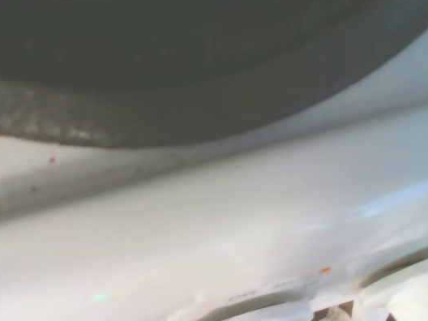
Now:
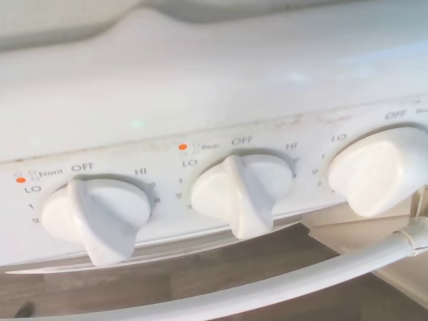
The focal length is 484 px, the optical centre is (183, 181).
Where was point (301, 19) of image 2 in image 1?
[37, 229]
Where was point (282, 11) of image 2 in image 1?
[26, 196]
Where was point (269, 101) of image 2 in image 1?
out of view
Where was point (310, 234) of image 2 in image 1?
hidden
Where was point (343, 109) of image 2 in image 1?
[156, 313]
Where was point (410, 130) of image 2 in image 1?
[269, 309]
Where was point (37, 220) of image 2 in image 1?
out of view
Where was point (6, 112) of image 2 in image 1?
out of view
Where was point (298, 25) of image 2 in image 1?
[32, 242]
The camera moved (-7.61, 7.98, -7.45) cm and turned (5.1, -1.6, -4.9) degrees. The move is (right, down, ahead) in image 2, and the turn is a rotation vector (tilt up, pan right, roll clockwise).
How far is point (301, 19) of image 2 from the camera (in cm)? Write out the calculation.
Match in image 1: (37, 229)
Lens distortion: small
Without the rotation = (37, 229) rotated by (-5.1, 1.6, 4.9) degrees = (45, 260)
Disparity in x = 45 − 301 = -256 px
Pixels from centre = 45 − 183 = -138 px
Depth = (focal length × move right − pixels from centre × move ahead) ÷ disparity = (484 × (-7.61) − (-138) × (-7.45)) ÷ (-256) = (-3683.24 − 1028.1) ÷ (-256) = -4711.34 ÷ (-256) = 18.4 cm
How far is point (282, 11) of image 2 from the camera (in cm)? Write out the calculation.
Match in image 1: (26, 196)
Lens distortion: small
Without the rotation = (26, 196) rotated by (-5.1, 1.6, 4.9) degrees = (37, 226)
Disparity in x = 37 − 282 = -245 px
Pixels from centre = 37 − 183 = -146 px
Depth = (focal length × move right − pixels from centre × move ahead) ÷ disparity = (484 × (-7.61) − (-146) × (-7.45)) ÷ (-245) = (-3683.24 − 1087.7) ÷ (-245) = -4770.94 ÷ (-245) = 19.5 cm
